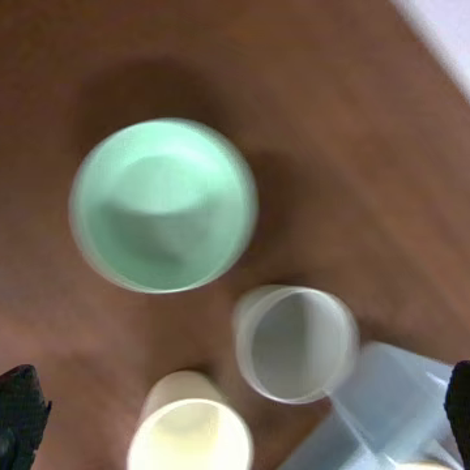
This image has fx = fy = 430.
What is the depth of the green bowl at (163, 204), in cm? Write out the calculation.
Real size ≈ 12.3 cm
Opposite edges: (163, 119), (163, 291)
Size in pixels = 291 - 119 = 172 px
Distance from the camera = focal length · real size / size in pixels = 430 · 12.3 / 172 = 30.8 cm
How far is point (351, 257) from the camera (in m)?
0.372
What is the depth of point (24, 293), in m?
0.319
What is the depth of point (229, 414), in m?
0.303
